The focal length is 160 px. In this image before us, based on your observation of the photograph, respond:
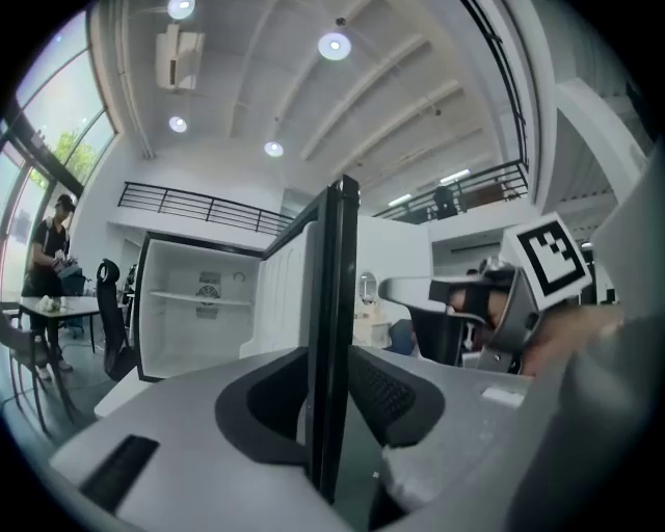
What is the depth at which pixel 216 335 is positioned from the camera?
56.6 cm

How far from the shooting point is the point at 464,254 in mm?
3240

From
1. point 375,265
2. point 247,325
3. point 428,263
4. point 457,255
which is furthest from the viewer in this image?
point 457,255

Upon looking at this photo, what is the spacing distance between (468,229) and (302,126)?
5.73 metres

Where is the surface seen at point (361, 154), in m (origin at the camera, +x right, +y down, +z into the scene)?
(1.083, -4.222, 5.066)

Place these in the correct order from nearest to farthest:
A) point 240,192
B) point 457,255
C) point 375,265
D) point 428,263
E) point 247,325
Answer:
point 247,325
point 428,263
point 375,265
point 457,255
point 240,192

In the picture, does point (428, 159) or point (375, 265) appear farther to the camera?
point (428, 159)

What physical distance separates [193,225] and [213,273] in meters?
4.74

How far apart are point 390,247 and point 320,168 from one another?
18.789 feet

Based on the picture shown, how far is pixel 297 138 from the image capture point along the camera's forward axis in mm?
4705

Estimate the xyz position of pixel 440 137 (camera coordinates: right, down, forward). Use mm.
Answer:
(3729, -4493, 3858)

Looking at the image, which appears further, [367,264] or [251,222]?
[251,222]

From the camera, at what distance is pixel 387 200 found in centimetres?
738.6

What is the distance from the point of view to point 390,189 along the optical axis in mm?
6726

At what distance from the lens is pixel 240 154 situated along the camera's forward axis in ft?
14.56

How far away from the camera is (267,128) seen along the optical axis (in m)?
4.08

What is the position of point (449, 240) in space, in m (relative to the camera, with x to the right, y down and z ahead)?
(2.644, -0.609, 3.040)

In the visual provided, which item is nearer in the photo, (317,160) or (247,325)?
(247,325)

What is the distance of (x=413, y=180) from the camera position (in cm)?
594.2

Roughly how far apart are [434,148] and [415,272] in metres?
5.43

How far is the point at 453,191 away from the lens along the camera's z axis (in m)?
3.12

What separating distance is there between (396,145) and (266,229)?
5.51m

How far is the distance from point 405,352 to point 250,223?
511.5cm
